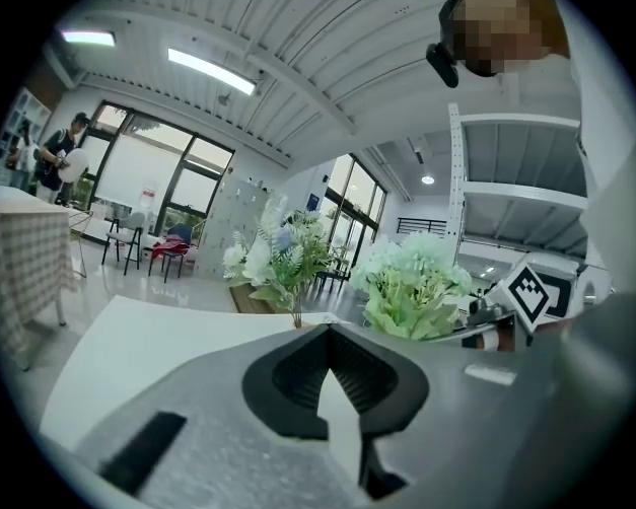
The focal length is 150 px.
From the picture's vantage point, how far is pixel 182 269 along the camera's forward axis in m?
2.174

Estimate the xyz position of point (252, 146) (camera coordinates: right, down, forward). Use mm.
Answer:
(-1405, -2261, 2684)

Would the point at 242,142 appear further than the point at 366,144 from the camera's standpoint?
Yes

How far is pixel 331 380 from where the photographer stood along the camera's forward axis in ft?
0.885

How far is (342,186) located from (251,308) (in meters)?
4.411

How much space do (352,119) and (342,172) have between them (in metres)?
3.014

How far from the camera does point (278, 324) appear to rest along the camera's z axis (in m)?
0.454

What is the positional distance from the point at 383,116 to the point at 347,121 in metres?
0.521

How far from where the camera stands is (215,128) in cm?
216.2

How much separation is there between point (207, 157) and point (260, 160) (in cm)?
111.6

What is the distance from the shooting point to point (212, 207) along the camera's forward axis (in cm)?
229.5

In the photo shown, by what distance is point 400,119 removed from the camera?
1283 millimetres

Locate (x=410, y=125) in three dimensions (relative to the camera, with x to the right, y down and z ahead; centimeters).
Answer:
(104.1, -148.2, 125.2)

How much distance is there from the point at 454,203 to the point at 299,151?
324.9 centimetres

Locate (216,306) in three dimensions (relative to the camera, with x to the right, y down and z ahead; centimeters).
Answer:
(-131.5, 67.9, 174.0)

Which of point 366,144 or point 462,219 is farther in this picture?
point 366,144

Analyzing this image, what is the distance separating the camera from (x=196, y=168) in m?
2.378

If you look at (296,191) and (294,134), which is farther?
(296,191)

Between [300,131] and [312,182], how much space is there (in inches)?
62.73

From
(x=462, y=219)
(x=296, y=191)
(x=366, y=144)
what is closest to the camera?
(x=462, y=219)

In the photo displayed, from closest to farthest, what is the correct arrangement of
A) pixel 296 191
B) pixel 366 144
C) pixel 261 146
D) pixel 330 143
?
pixel 366 144 < pixel 330 143 < pixel 261 146 < pixel 296 191

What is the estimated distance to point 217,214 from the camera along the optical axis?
236.0 cm

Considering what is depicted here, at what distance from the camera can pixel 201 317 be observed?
12.85 inches
